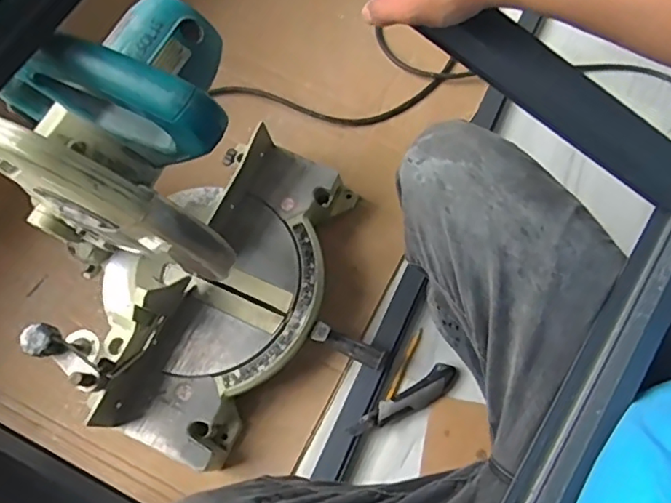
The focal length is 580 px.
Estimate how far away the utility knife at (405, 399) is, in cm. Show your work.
Edge pixels: (353, 436), (455, 367)
True span parallel to the image plane ≈ 17.8 cm
Apparent span = √((455 − 353)² + (436 − 367)²) = 123 px
Distance from the camera = focal length × true span ÷ apparent span = 580 × 17.8 ÷ 123 = 83.9 cm
